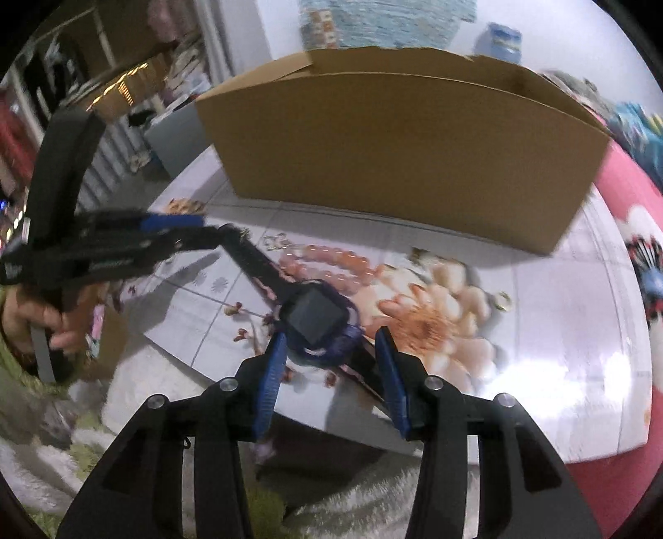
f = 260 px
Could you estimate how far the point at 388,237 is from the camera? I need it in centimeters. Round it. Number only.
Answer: 18
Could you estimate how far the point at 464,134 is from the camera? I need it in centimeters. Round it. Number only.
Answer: 11
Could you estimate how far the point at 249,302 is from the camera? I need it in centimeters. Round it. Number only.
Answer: 17
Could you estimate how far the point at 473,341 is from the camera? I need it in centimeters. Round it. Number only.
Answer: 13
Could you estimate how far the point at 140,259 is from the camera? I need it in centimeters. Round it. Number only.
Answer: 11
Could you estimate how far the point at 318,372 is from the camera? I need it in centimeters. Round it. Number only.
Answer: 14
